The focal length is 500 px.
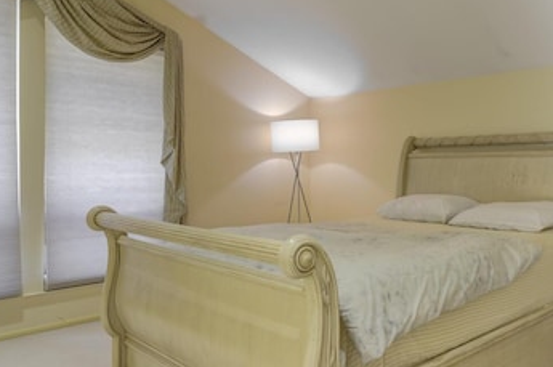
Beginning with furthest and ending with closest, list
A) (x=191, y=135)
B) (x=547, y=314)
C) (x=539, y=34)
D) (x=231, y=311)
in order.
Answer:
(x=191, y=135)
(x=539, y=34)
(x=547, y=314)
(x=231, y=311)

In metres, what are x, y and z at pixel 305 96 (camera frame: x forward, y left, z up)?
(4.98, -0.31, 0.86)

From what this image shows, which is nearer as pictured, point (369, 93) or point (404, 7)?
point (404, 7)

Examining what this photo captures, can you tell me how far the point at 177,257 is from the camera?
2.15m

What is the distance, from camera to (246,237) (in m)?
1.48

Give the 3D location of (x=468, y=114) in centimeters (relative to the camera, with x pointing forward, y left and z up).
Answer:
(358, -146, 52)

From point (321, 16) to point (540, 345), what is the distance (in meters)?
2.57

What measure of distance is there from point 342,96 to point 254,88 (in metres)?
0.82

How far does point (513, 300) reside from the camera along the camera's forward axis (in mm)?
2049

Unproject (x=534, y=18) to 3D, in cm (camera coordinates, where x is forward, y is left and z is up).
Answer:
(272, -153, 98)

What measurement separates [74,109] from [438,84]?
267cm

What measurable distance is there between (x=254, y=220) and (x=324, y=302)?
3370mm

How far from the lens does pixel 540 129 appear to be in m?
3.12

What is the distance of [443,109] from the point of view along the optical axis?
12.3ft

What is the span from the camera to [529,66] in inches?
124

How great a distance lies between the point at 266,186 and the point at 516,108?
94.2 inches

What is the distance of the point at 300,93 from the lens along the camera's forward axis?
4.94 m

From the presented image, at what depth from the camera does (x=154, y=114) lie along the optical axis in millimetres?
4075

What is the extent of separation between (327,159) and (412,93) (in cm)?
117

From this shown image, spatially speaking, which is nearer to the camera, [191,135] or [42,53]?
[42,53]

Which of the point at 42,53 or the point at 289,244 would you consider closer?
the point at 289,244

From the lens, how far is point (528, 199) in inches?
120

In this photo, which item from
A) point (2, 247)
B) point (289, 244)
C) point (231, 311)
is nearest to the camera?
point (289, 244)
